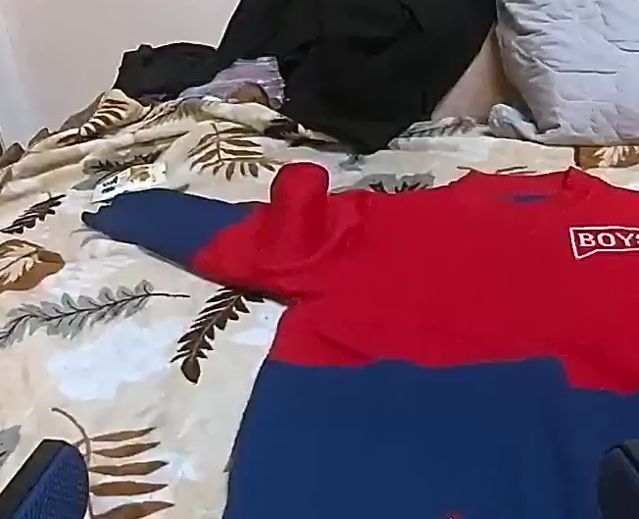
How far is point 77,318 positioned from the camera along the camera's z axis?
1.659 feet

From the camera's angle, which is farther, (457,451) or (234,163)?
(234,163)

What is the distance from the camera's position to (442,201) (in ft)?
1.96

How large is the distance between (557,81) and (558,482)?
1.706ft

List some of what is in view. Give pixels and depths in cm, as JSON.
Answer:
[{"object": "leaf-print bedspread", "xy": [28, 303], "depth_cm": 53.2}, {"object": "red-and-blue sweater", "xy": [497, 343], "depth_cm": 40.1}]

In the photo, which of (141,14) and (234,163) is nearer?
(234,163)

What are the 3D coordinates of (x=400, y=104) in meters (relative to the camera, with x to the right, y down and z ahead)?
(0.110, -0.212, 0.803)

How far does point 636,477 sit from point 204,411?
0.33m

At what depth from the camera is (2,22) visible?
1236 mm

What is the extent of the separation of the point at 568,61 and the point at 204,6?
2.557ft

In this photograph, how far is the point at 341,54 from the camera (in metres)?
0.81

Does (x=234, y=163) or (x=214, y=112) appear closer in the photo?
(x=234, y=163)

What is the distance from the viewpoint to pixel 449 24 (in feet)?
2.59

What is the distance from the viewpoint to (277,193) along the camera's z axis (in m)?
0.56

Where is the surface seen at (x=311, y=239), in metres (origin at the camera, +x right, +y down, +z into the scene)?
(-0.007, -0.017, 0.526)

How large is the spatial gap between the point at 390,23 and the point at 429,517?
693 millimetres

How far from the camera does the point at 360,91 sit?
79.6cm

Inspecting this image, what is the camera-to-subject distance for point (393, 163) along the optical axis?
716mm
